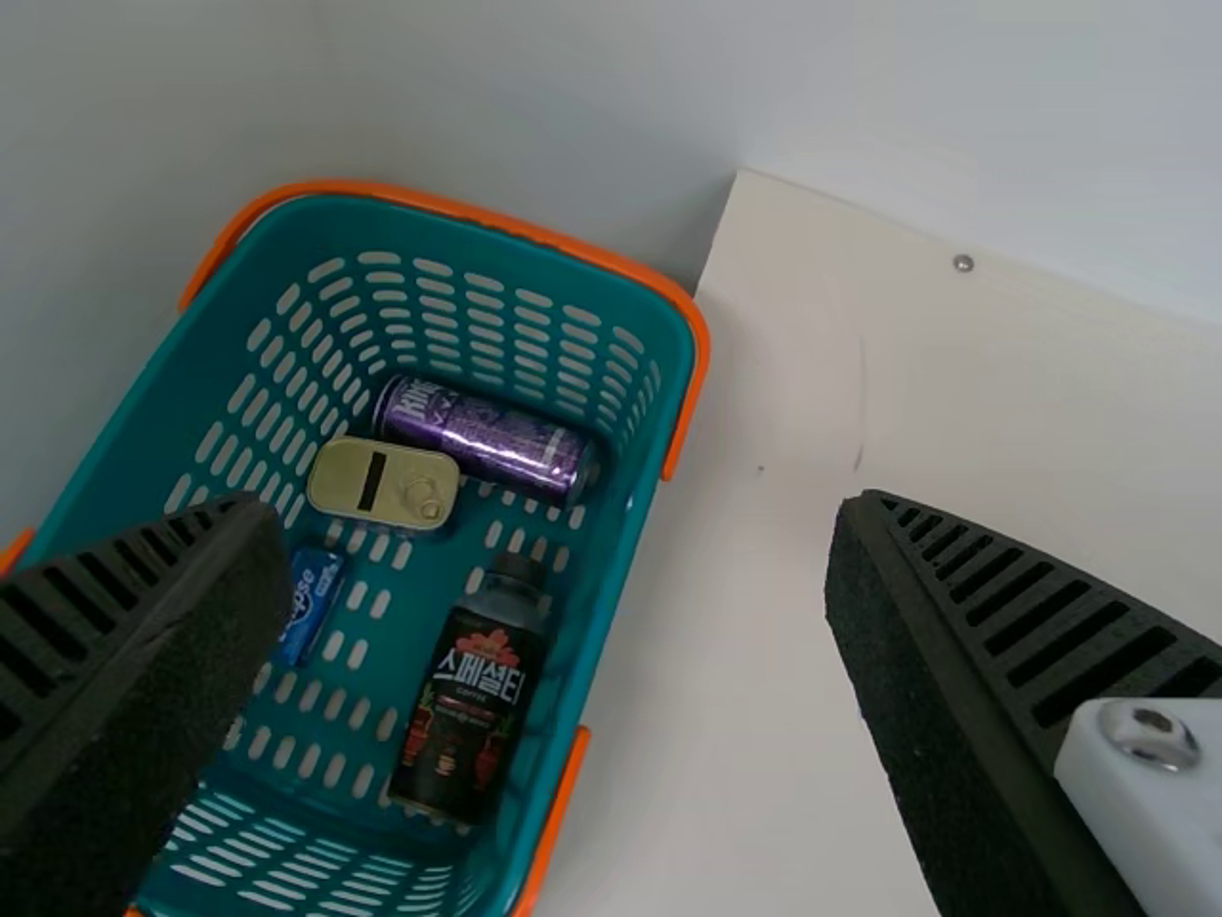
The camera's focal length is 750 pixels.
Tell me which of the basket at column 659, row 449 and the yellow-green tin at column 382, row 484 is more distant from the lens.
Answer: Looks like the yellow-green tin.
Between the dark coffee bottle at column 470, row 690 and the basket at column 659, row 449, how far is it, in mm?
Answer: They're about 195 mm apart.
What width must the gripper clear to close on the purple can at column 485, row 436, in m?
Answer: Something like 0.053 m.
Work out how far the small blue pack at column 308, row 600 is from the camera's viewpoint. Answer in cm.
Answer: About 50.2 cm.
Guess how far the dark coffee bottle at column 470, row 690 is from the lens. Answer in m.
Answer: 0.446 m, roughly.
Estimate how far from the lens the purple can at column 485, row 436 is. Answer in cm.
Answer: About 52.5 cm from the camera.
